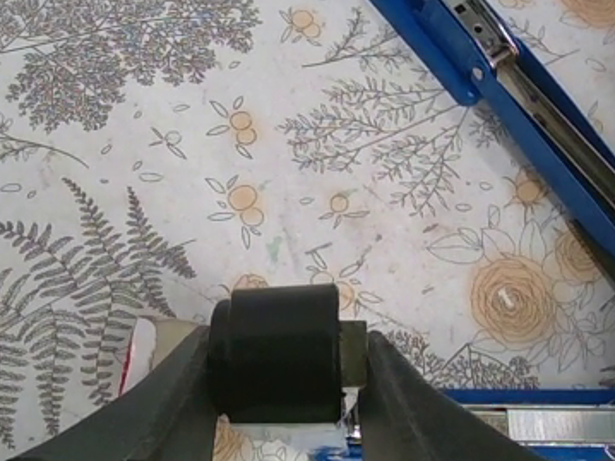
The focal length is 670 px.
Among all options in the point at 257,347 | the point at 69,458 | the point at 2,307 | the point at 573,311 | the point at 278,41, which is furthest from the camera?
the point at 278,41

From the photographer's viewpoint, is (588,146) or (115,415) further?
(588,146)

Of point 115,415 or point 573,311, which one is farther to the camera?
point 573,311

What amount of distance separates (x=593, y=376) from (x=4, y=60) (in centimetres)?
29.9

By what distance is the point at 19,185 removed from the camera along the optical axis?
0.943ft

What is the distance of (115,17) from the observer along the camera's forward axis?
1.032ft

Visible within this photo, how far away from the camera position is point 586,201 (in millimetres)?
288

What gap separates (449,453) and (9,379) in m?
0.232

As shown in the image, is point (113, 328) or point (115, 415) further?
point (113, 328)

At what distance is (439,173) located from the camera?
0.309m

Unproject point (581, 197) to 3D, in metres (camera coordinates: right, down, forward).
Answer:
(0.119, -0.014, 0.290)

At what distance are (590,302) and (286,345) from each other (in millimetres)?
211

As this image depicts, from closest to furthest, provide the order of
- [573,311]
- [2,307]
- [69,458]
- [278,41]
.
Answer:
[69,458], [2,307], [573,311], [278,41]

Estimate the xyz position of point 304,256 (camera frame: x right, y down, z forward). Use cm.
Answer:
(-0.2, 1.1, 29.2)

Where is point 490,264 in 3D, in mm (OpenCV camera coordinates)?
(82, 16, 300)

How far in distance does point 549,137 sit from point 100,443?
0.256m

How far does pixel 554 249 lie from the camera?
305 millimetres

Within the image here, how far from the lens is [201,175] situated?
0.297 m

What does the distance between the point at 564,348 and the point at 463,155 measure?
9.9cm

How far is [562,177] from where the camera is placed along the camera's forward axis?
29.3 cm

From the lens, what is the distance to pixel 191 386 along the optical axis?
0.108m

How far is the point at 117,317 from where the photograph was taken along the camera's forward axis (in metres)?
0.276

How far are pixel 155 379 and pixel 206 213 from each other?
7.28 inches
